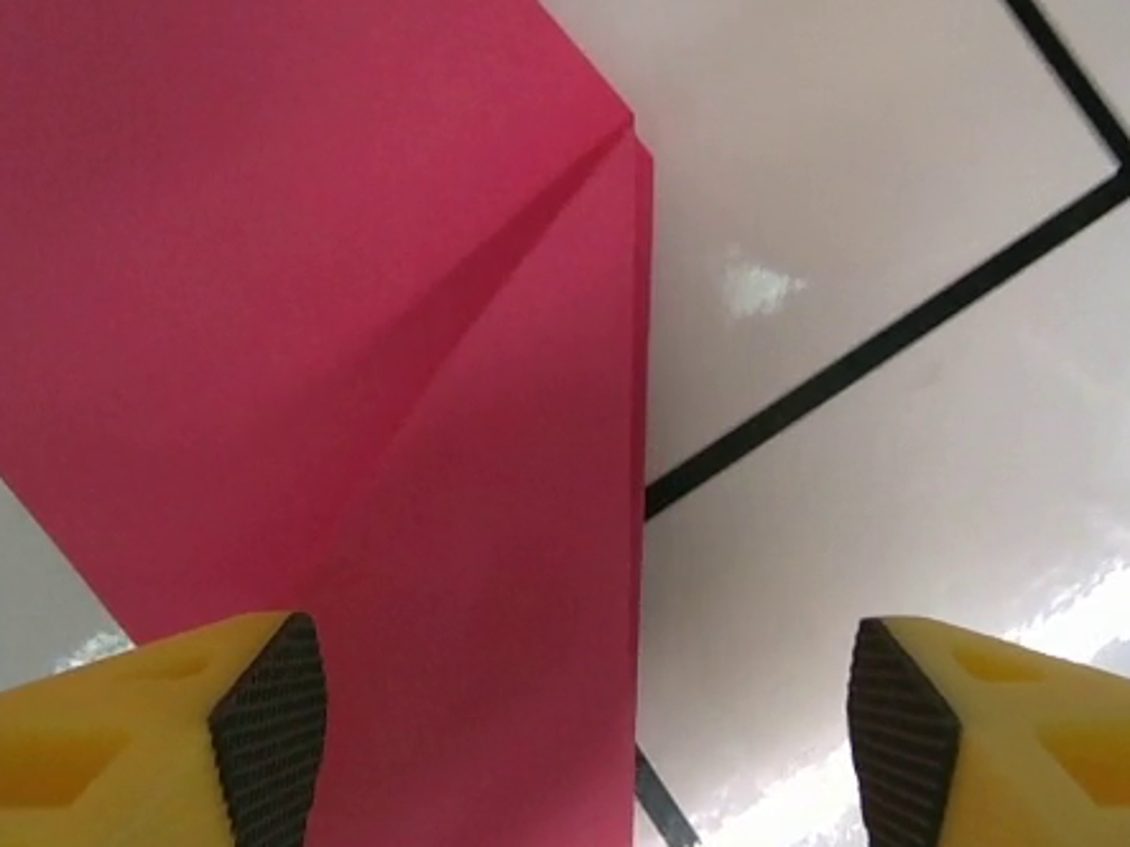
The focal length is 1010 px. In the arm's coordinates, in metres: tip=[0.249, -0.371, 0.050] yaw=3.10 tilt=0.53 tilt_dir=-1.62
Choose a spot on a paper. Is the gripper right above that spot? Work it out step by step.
Paper: at (246, 162)
Going straight down, the gripper lands at: (583, 577)
Gap right in the picture ≈ -0.046 m
Gap up in the picture ≈ 0.055 m
Picture right, in the arm's axes = (cos(yaw), sin(yaw)) = (cos(3.10), sin(3.10)) = (-0.999, 0.042)
Picture up, in the arm's axes = (-sin(yaw), cos(yaw)) = (-0.042, -0.999)
Move = gap right · picture right + gap up · picture up = -0.046 · (-0.999, 0.042) + 0.055 · (-0.042, -0.999) = (0.044, -0.057) m
Goal = tip + move = (0.249, -0.371) + (0.044, -0.057) = (0.293, -0.428) m
Length of the move = √(0.044² + (-0.057)²) = 0.072 m
Lined up (within 0.02 m)? 0.072 ≥ 0.02, so no
